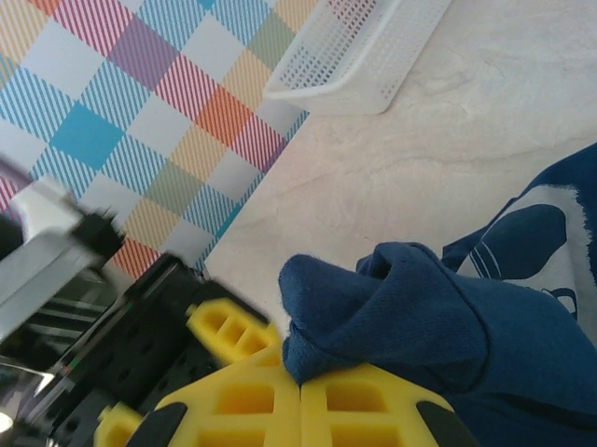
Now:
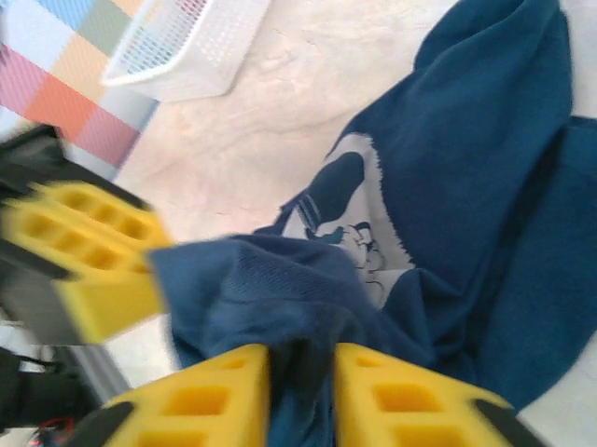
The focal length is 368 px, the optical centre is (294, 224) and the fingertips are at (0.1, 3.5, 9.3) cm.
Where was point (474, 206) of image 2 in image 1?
out of view
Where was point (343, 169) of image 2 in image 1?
[536, 223]
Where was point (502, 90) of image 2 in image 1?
out of view
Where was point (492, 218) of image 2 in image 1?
out of view
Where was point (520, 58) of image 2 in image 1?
out of view
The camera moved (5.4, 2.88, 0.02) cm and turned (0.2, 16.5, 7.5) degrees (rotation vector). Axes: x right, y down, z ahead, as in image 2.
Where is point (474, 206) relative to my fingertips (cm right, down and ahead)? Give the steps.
Match in image 1: out of view, so can't triangulate
Estimated depth: about 24.3 cm
Right of the camera = (x - centre x) * depth / focal length = (474 - 294) * 24.3 / 368 = 11.9 cm
Down from the camera = (y - centre y) * depth / focal length = (206 - 224) * 24.3 / 368 = -1.2 cm
From the fingertips = (right, down, depth) - fingertips = (11.9, -1.2, 24.3) - (0.1, 3.5, 9.3) = (11.8, -4.7, 15.0) cm
Between the fingers? no
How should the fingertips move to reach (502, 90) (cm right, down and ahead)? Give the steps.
Match in image 1: out of view, so can't triangulate
Estimated depth: about 25.3 cm
Right of the camera: about 14.5 cm
Down from the camera: about -9.4 cm
From the fingertips = (right, down, depth) - fingertips = (14.5, -9.4, 25.3) - (0.1, 3.5, 9.3) = (14.4, -12.9, 16.0) cm
Between the fingers? no
